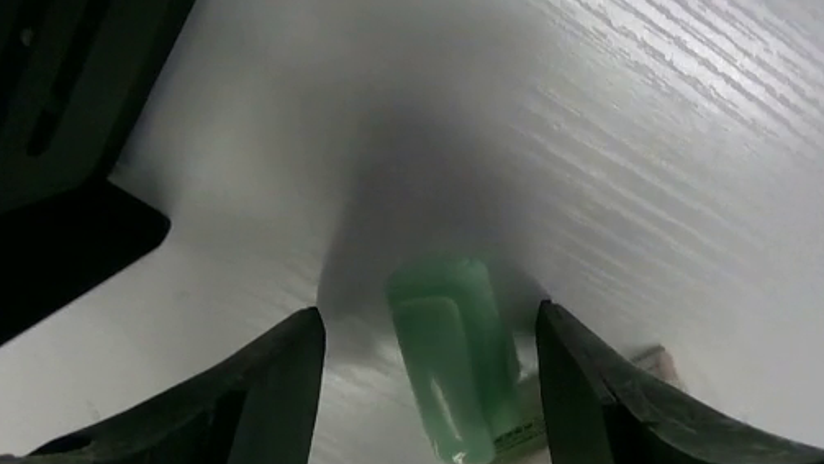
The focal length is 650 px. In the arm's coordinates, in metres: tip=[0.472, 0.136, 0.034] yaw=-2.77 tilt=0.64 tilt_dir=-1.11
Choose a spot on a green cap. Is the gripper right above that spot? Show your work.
Green cap: pixel (452, 361)
Spot straight below the gripper: (429, 318)
Error right in the picture ≈ 0.006 m
Error up in the picture ≈ -0.007 m
Picture right, in the arm's axes = (cos(yaw), sin(yaw)) = (cos(-2.77), sin(-2.77)) = (-0.932, -0.363)
Picture up, in the arm's axes = (-sin(yaw), cos(yaw)) = (0.363, -0.932)
Move = error right * picture right + error up * picture up = 0.006 * (-0.932, -0.363) + (-0.007) * (0.363, -0.932) = (-0.008, 0.004) m
New position = tip + move = (0.472, 0.136) + (-0.008, 0.004) = (0.464, 0.140) m
Distance to move = sqrt((-0.008)^2 + 0.004^2) = 0.009 m
Lined up (within 0.02 m)? 0.009 < 0.02, so yes
